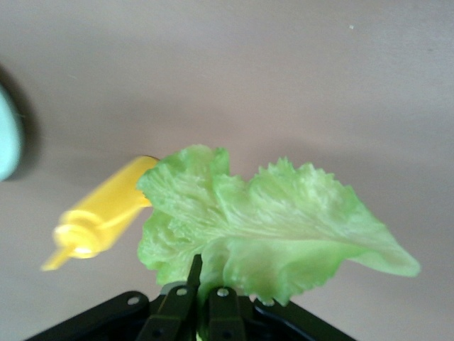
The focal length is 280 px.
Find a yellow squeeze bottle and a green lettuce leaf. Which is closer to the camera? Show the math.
Yellow squeeze bottle: pixel (89, 229), depth ≈ 23.8 cm
Green lettuce leaf: pixel (273, 234), depth ≈ 12.8 cm
Depths: 12.8 < 23.8
Closer: green lettuce leaf
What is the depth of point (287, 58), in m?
0.284
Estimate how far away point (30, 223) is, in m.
0.458
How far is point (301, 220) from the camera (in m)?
0.131
